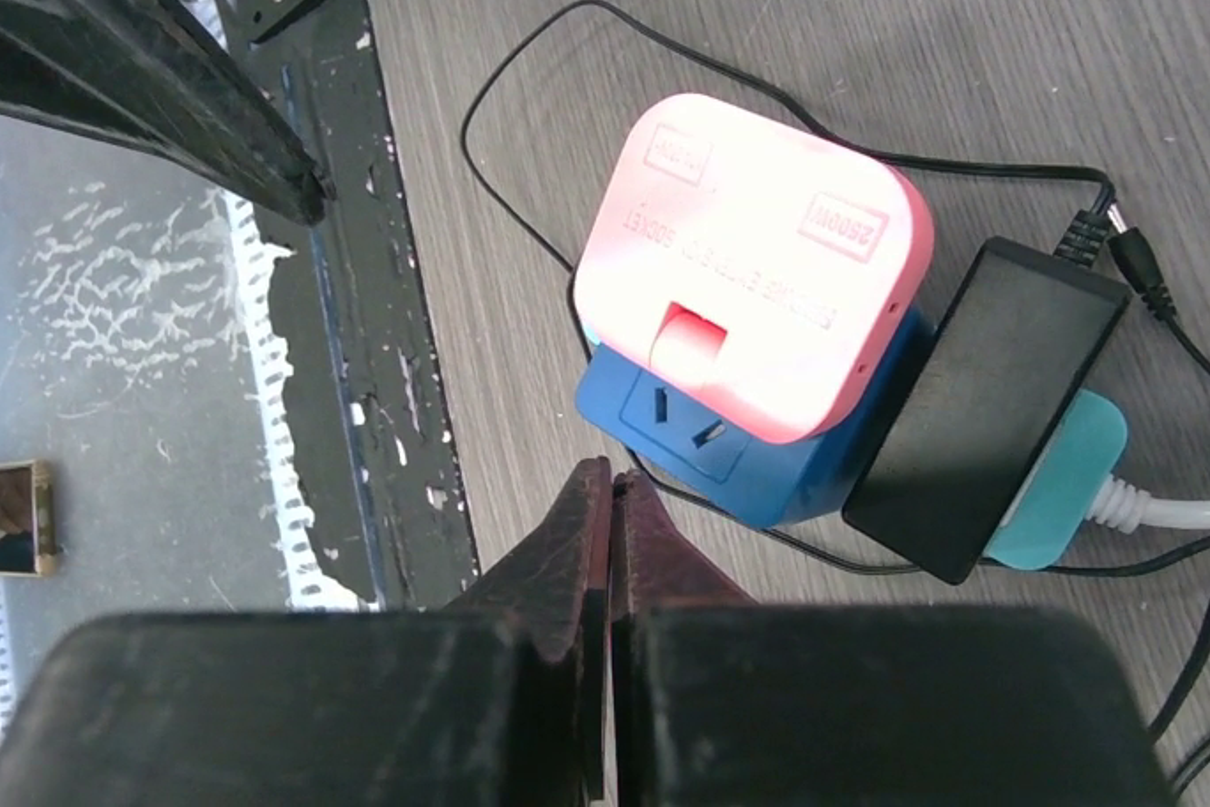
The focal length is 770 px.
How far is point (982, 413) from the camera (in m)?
0.158
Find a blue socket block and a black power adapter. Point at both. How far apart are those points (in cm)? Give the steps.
Blue socket block: at (779, 484), depth ~ 16.0 cm
Black power adapter: at (1035, 310), depth ~ 15.3 cm
Offset in the image plane ~ 6.2 cm
Depth offset = 16.0 - 15.3 = 0.7 cm
Straight-line distance = sqrt(offset in the image plane**2 + depth offset**2) = sqrt(6.2**2 + 0.7**2) = 6.2 cm
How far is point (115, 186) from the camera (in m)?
0.478
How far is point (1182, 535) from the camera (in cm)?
20.1
